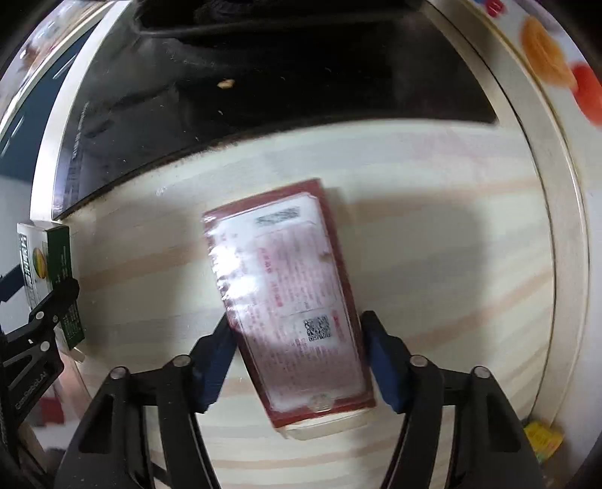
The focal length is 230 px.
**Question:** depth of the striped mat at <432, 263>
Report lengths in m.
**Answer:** It's about 0.10 m away.

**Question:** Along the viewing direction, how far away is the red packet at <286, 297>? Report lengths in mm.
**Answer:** Looks like 86 mm.

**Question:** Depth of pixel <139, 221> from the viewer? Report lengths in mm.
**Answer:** That's 97 mm.

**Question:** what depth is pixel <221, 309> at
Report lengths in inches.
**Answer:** Approximately 4 in.

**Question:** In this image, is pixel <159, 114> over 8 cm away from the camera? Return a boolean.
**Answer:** True

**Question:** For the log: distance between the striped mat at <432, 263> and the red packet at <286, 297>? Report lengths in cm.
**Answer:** Just about 7 cm.

